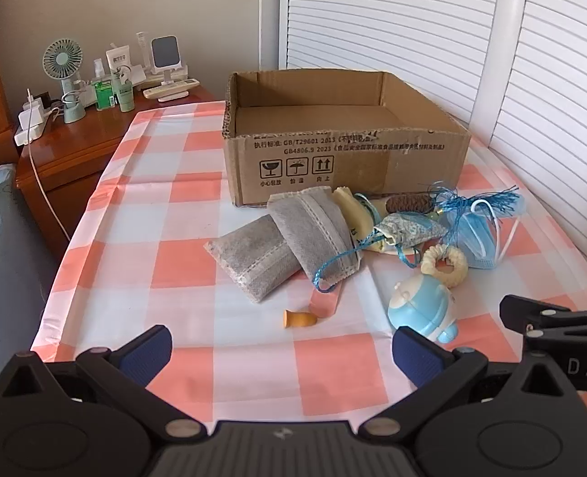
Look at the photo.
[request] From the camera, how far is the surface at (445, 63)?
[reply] 55.4 centimeters.
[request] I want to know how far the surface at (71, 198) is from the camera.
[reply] 58.3 centimeters.
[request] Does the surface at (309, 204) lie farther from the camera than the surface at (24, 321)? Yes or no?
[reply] No.
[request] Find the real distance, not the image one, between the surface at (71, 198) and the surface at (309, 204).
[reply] 55.7 centimeters.
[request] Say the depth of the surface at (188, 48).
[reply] 89.7 centimeters.
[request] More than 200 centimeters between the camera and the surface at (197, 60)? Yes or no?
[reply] No.
